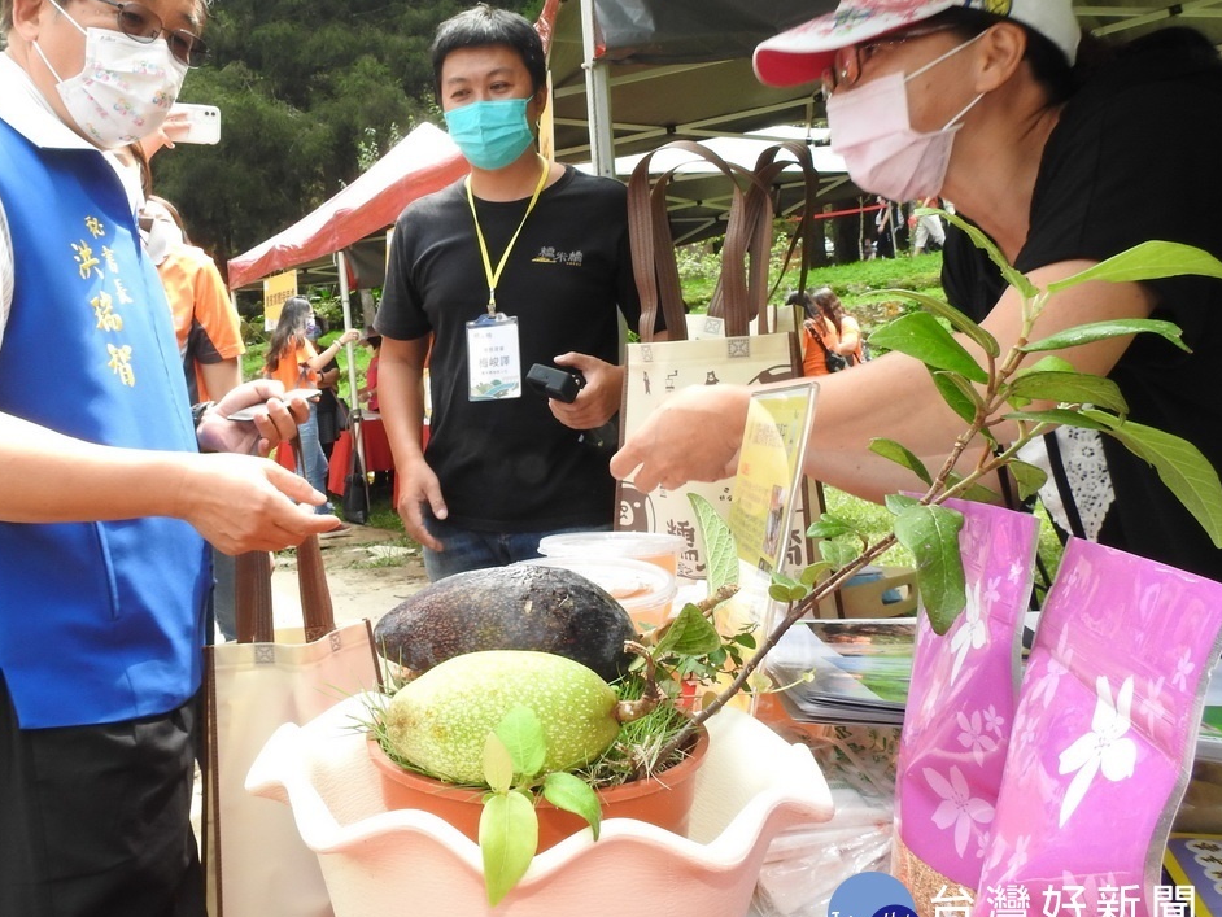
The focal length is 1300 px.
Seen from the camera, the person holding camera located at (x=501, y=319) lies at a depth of 206.8 cm.
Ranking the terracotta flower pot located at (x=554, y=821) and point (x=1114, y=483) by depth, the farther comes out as point (x=1114, y=483).
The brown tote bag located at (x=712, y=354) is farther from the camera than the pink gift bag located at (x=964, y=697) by 69.0 cm.
